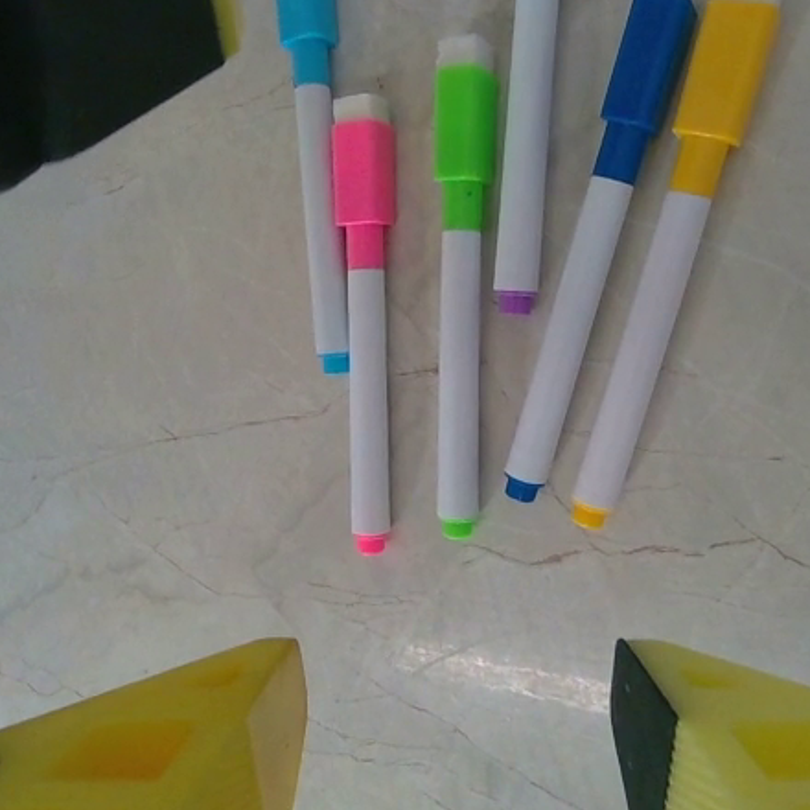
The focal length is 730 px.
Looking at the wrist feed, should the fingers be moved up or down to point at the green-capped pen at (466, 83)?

Up.

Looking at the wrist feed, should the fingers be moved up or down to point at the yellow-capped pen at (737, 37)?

Up.

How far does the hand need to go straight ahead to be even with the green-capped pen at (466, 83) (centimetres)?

10.3 cm.

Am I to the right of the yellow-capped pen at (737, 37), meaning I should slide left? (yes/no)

No.

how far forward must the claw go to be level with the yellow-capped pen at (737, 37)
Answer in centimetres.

8.1 cm.

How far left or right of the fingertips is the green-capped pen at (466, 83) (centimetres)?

0.2 cm to the right.

